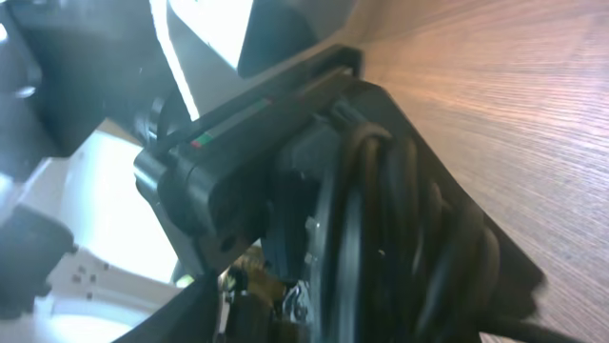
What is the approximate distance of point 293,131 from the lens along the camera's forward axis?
84mm

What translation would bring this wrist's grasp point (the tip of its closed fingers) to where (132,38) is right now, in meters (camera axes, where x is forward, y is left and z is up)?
(0.024, 0.065, 0.086)

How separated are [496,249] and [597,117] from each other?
0.750 ft

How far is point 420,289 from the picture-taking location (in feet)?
0.231

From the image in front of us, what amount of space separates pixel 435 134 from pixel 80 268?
17.21 inches

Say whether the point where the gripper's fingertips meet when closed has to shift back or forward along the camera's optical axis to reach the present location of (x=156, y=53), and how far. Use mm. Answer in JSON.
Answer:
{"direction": "forward", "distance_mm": 29}

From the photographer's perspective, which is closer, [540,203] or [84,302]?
[540,203]

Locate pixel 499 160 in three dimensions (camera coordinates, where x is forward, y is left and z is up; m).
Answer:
(0.290, -0.187, 0.010)

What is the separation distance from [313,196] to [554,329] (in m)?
0.226

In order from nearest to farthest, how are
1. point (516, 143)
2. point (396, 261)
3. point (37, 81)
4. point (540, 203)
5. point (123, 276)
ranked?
point (396, 261) → point (37, 81) → point (540, 203) → point (516, 143) → point (123, 276)

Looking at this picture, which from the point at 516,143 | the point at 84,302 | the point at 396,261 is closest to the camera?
the point at 396,261

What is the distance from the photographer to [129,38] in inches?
4.67

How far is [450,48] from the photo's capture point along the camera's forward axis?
16.76 inches

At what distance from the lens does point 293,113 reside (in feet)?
0.292

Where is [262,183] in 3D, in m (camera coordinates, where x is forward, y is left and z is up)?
(0.083, 0.011, -0.003)

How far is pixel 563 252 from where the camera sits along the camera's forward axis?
214mm

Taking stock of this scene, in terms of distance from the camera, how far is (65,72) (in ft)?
0.458

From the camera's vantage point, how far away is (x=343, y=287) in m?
0.066

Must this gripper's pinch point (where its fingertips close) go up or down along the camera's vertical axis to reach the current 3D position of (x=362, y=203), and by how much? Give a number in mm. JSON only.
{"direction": "up", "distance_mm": 27}

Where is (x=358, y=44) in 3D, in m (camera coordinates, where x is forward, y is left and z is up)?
(0.827, -0.153, 0.339)

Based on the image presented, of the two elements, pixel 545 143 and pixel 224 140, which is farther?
pixel 545 143

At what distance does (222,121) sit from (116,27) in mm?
69

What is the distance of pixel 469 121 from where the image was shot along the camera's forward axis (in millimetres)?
343

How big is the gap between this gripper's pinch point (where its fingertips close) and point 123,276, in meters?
0.335

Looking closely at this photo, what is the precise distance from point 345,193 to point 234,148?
30mm

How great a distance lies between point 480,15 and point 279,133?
43.1cm

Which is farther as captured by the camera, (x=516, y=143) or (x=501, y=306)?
(x=516, y=143)
